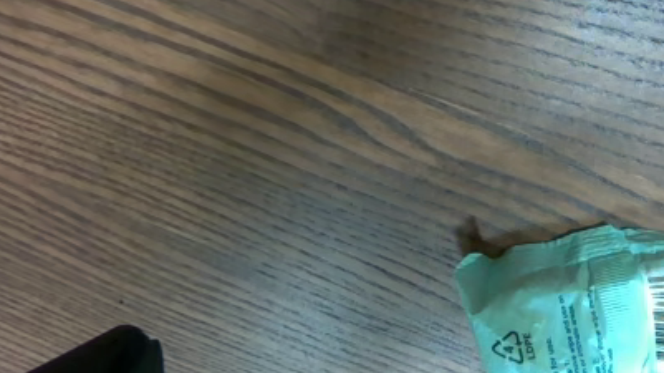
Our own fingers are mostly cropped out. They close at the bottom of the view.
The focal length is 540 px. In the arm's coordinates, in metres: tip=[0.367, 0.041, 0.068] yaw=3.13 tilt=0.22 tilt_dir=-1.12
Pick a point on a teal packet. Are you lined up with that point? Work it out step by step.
Teal packet: at (591, 305)
Where the gripper would land: (430, 216)
Error right in the picture ≈ 0.045 m
Error up in the picture ≈ -0.015 m
Picture right, in the arm's axes = (cos(yaw), sin(yaw)) = (cos(3.13), sin(3.13)) = (-1.000, 0.012)
Picture up, in the arm's axes = (-sin(yaw), cos(yaw)) = (-0.012, -1.000)
Move = error right × picture right + error up × picture up = 0.045 × (-1.000, 0.012) + (-0.015) × (-0.012, -1.000) = (-0.045, 0.016) m
Goal = tip + move = (0.367, 0.041) + (-0.045, 0.016) = (0.322, 0.057) m
Distance to move = √((-0.045)² + 0.016²) = 0.048 m
Lined up (within 0.02 m)? 0.048 ≥ 0.02, so no
